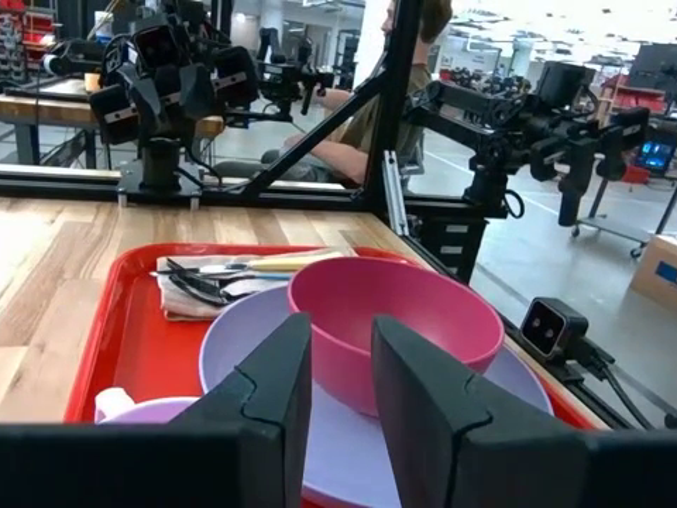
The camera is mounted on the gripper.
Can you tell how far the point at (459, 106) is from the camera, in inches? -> Around 36.0 inches.
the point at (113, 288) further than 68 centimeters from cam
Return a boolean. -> False
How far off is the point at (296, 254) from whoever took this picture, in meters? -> Depth: 0.547 meters.
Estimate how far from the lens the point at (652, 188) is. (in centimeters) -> That's 514.6 centimeters.
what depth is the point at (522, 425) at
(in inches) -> Maybe 2.3 inches.
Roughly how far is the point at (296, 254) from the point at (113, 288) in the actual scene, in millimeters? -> 211 millimeters or so.
